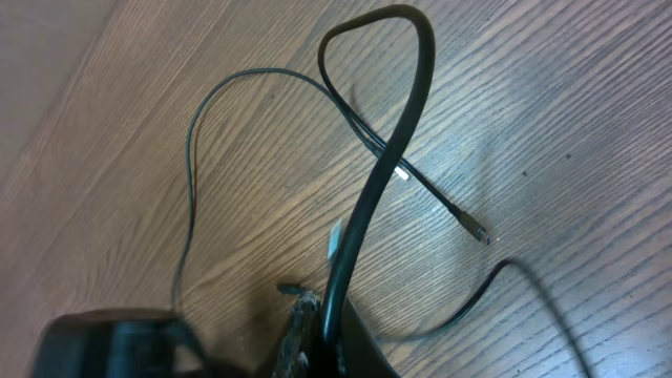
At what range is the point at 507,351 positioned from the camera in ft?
0.884

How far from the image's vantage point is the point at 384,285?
310mm

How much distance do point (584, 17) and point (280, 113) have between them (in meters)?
0.264

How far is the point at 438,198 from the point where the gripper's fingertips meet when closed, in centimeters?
21.6

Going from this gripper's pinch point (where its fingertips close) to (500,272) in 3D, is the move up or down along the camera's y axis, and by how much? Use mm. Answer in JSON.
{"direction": "down", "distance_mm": 33}

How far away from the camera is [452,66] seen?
283 mm

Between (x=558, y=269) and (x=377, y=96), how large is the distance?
0.202m

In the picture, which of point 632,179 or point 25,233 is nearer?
point 632,179

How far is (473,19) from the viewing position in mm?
276

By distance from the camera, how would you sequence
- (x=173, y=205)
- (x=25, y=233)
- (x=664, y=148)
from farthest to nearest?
(x=25, y=233) > (x=173, y=205) > (x=664, y=148)

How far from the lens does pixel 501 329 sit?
0.271m

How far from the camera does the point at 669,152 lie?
0.227m

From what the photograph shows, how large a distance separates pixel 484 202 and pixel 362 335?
237 mm

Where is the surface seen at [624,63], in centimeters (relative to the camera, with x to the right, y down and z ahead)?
(20.4, -8.7, 23.6)

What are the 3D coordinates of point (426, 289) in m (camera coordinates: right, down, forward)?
(0.081, 0.088, 0.294)

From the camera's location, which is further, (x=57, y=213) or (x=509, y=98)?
(x=57, y=213)

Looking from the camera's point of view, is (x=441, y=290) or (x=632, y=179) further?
(x=441, y=290)

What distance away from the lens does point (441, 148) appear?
28.8 cm

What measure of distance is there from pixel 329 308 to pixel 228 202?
12.85 inches

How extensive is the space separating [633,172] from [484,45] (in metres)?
0.141

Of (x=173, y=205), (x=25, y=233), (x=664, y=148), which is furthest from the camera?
(x=25, y=233)

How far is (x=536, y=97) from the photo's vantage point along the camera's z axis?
0.849ft

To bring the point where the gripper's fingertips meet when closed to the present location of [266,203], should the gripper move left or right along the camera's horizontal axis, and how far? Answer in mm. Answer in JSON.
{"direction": "left", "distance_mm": 70}

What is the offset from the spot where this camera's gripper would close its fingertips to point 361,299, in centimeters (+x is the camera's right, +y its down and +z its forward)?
(2.7, 7.1, 22.4)

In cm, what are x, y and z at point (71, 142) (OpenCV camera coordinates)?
(-38.9, -6.7, 50.4)

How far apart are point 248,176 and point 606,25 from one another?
0.331 metres

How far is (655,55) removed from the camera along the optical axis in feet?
0.753
